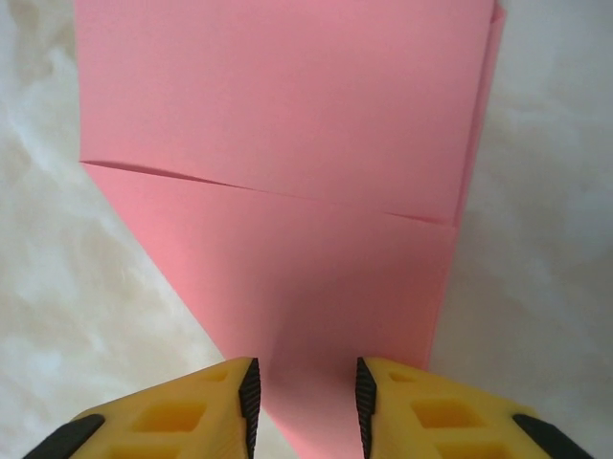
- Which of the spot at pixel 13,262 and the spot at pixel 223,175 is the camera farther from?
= spot at pixel 13,262
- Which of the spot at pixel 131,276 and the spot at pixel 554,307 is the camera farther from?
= spot at pixel 131,276
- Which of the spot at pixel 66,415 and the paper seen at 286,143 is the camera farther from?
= spot at pixel 66,415
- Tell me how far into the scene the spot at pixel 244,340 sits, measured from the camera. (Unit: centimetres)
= 10.1
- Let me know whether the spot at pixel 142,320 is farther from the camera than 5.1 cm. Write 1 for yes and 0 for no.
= 1
